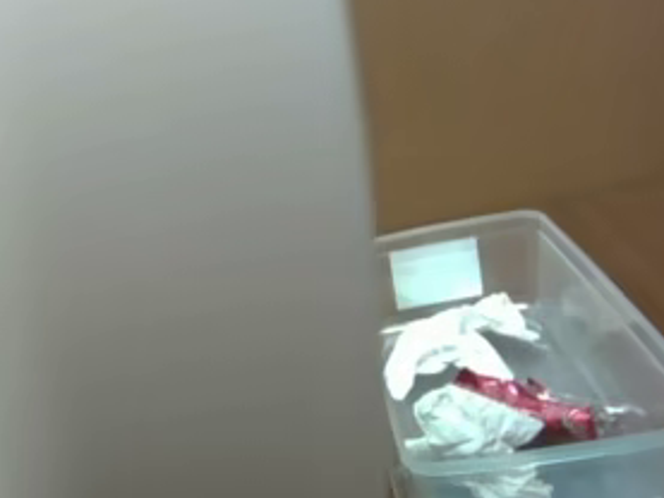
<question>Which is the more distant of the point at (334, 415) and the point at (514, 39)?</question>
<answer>The point at (514, 39) is further.</answer>
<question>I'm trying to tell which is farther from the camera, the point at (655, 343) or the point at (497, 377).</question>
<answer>The more distant is the point at (497, 377).</answer>
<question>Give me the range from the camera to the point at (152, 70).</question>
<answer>Estimated at 57 mm.</answer>
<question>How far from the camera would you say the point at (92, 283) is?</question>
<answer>I'd say 58 mm.</answer>
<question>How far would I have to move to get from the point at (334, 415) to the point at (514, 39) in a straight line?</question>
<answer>My estimate is 918 mm.</answer>
